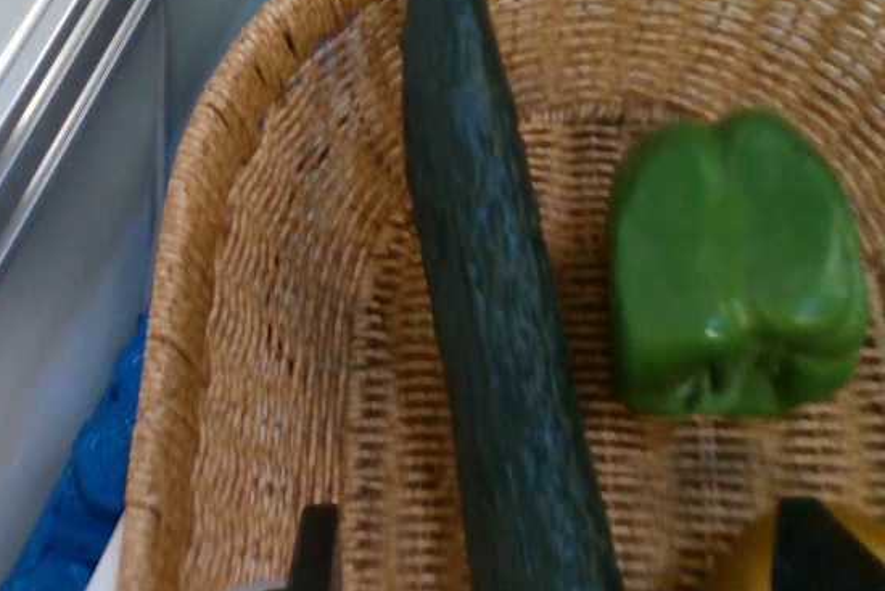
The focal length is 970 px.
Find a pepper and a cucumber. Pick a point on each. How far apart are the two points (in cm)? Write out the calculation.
Pepper: pixel (736, 268), depth ~ 25.1 cm
Cucumber: pixel (507, 361), depth ~ 25.4 cm
Difference across the image ~ 6.3 cm
Depth difference = 25.4 - 25.1 = 0.3 cm
Total distance = sqrt(difference across the image**2 + depth difference**2) = sqrt(6.3**2 + 0.3**2) = 6.3 cm
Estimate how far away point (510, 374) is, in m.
0.25
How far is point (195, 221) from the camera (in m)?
0.26
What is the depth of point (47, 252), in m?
0.53
